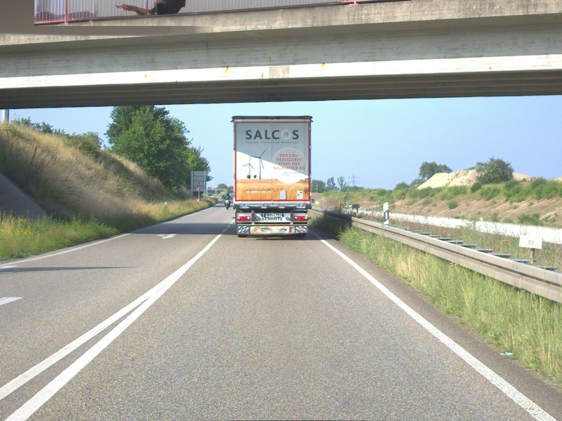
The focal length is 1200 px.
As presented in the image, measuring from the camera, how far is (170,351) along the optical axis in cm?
1187

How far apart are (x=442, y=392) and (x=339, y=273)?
1370 cm

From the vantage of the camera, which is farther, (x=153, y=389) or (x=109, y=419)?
(x=153, y=389)

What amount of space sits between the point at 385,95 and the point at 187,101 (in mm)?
8739

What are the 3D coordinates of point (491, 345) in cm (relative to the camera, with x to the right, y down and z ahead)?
(219, 140, 1252)

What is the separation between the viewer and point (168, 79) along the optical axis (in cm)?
3731

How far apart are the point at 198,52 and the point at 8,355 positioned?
85.6 ft

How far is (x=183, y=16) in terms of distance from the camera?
35840 mm

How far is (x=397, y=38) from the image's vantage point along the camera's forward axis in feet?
110

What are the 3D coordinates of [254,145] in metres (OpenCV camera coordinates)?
(-0.84, -2.08, 38.56)

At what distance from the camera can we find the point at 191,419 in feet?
27.1

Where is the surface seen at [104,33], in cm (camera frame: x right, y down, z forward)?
(-541, -539, 3687)

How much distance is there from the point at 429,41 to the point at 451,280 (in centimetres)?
1685

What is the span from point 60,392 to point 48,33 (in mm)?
29977

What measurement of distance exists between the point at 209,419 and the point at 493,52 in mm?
25317

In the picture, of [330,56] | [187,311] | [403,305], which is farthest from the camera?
[330,56]

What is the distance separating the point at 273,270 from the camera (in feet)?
78.5

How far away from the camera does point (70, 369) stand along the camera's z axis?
10473mm

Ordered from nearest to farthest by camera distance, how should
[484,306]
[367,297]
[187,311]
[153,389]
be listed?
1. [153,389]
2. [484,306]
3. [187,311]
4. [367,297]

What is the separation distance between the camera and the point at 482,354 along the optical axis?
1173 cm

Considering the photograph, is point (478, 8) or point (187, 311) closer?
point (187, 311)

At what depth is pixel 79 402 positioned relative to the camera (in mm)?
8825

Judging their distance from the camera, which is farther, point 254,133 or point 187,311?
point 254,133
